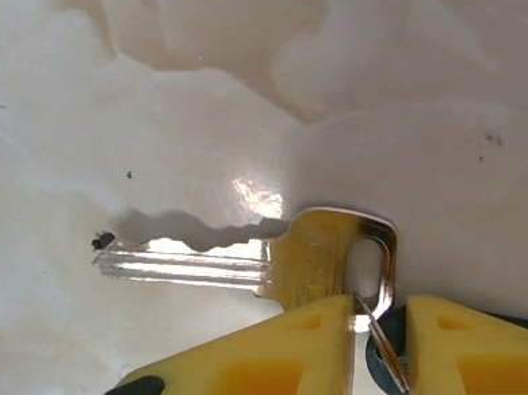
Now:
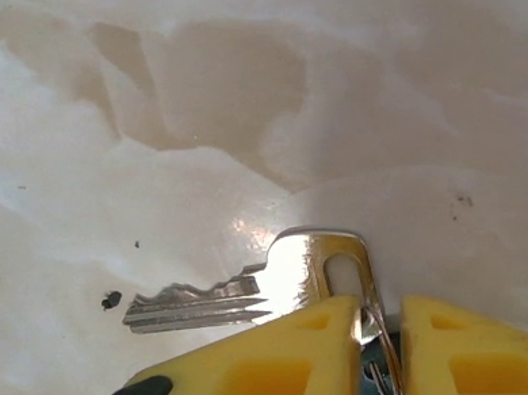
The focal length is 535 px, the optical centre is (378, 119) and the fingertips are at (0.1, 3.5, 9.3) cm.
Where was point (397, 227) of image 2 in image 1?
[418, 167]
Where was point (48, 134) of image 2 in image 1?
[32, 47]
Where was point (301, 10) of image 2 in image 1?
out of view
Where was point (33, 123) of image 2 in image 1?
[15, 34]
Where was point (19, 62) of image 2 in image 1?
out of view
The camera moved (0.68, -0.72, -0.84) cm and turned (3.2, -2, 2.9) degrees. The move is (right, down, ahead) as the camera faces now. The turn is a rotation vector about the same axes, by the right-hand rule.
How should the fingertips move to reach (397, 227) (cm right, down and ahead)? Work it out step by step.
Match in image 1: (418, 167)
Lens distortion: small
Without the rotation = (418, 167) rotated by (-3.2, 2, -2.9) degrees = (440, 195)
Parallax in x = 440 - 397 = 43 px
Pixels from centre = 440 - 378 = 62 px
Depth = (focal length * move right - pixels from centre * move ahead) / parallax = (535 * 0.68 - 62 * (-0.84)) / 43 = (363.8 - (-52.08)) / 43 = 415.88 / 43 = 9.7 cm
Right of the camera = (x - centre x) * depth / focal length = (397 - 378) * 9.7 / 535 = 0.3 cm
Down from the camera = (y - centre y) * depth / focal length = (227 - 119) * 9.7 / 535 = 2.0 cm
Offset = (right, down, depth) - fingertips = (0.3, 2.0, 9.7) - (0.1, 3.5, 9.3) = (0.2, -1.5, 0.4) cm
Is that point where the fingertips would close? maybe
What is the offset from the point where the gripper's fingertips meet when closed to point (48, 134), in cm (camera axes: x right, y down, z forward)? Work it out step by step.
Match in image 1: (32, 47)
Lens distortion: small
Without the rotation = (32, 47) rotated by (-3.2, 2, -2.9) degrees = (57, 95)
Parallax in y = 95 - 134 = -39 px
Pixels from centre = 95 - 119 = -24 px
Depth = (focal length * move down - pixels from centre * move ahead) / parallax = (535 * (-0.72) - (-24) * (-0.84)) / (-39) = (-385.2 - 20.16) / (-39) = -405.36 / (-39) = 10.4 cm
Right of the camera = (x - centre x) * depth / focal length = (48 - 378) * 10.4 / 535 = -6.4 cm
Down from the camera = (y - centre y) * depth / focal length = (134 - 119) * 10.4 / 535 = 0.3 cm
Offset = (right, down, depth) - fingertips = (-6.4, 0.3, 10.4) - (0.1, 3.5, 9.3) = (-6.5, -3.2, 1.1) cm
Is that point where the fingertips would close? no
